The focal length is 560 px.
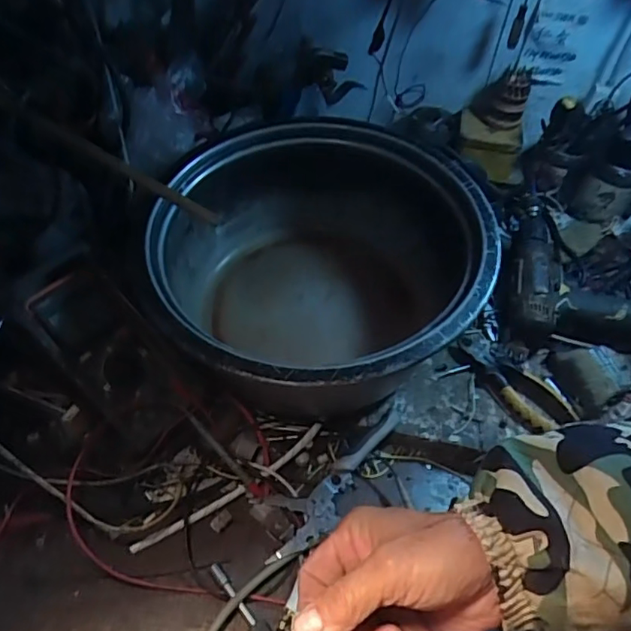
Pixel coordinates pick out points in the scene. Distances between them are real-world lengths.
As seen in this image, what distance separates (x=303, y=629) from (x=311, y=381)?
0.659ft

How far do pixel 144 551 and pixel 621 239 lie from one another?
0.770 m

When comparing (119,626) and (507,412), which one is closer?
(119,626)

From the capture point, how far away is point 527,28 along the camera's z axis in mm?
791

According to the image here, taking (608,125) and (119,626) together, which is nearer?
(119,626)

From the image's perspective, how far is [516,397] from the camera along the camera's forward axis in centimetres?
64.0

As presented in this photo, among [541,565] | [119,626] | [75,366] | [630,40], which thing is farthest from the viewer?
[630,40]

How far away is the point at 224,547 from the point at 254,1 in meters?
0.719

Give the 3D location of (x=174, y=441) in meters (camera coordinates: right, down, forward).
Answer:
(-0.147, 0.131, 0.583)

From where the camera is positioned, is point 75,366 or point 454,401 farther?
point 454,401

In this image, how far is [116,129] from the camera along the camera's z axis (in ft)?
2.057

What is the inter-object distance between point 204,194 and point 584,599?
1.763 feet

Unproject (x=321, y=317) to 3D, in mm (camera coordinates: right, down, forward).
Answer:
(8, 2, 684)

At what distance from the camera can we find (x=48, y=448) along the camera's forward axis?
0.580 m

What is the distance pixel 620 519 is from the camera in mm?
298

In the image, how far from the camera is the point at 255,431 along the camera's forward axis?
0.600 meters

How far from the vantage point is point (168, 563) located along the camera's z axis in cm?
52.4

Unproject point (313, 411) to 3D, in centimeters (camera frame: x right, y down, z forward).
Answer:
(-0.2, 10.3, 60.0)

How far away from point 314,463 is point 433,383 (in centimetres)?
17.2

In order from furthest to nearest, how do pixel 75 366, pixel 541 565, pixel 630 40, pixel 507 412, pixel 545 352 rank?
pixel 630 40
pixel 545 352
pixel 507 412
pixel 75 366
pixel 541 565

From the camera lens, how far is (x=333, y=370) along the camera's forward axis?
0.471m

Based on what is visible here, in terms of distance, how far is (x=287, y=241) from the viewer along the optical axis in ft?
2.470
